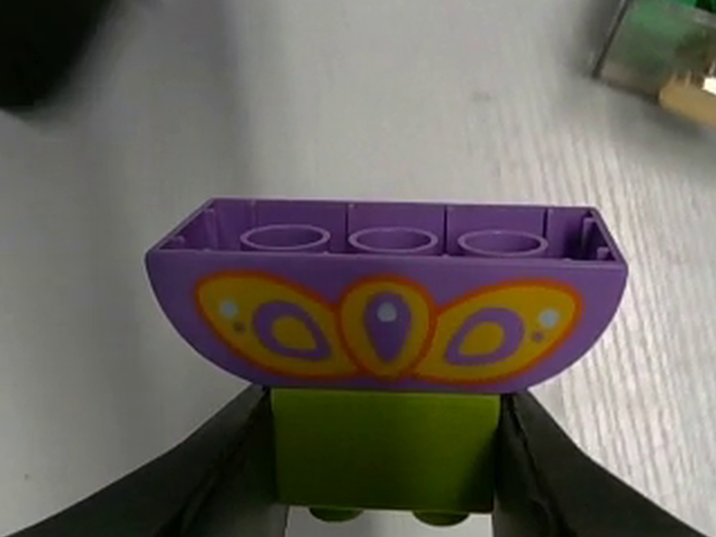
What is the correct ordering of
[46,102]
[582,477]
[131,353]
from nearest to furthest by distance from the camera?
[46,102]
[582,477]
[131,353]

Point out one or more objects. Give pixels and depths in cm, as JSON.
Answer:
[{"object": "lime brick", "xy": [384, 448], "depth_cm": 12.4}, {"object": "purple brick", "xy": [384, 297], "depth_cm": 11.4}]

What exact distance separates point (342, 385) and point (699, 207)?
20.1 cm

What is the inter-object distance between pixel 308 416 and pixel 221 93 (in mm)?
197

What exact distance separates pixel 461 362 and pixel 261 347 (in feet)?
0.088

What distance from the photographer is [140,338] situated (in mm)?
292

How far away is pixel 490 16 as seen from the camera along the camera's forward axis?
0.296 meters

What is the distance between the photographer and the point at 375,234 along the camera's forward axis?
13.4 centimetres

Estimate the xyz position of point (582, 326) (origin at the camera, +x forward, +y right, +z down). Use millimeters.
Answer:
(113, 29, 8)

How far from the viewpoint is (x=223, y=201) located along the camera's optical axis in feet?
0.467

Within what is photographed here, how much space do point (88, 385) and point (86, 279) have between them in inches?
1.36

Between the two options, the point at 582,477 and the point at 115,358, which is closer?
the point at 582,477

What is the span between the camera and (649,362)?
276 mm

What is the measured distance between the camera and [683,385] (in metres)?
0.275

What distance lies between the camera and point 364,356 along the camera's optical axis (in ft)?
0.387

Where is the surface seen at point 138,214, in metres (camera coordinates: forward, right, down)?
(0.298, -0.072, -0.018)

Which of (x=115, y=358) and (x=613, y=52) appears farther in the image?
(x=115, y=358)

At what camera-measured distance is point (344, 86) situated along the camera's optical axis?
297 mm
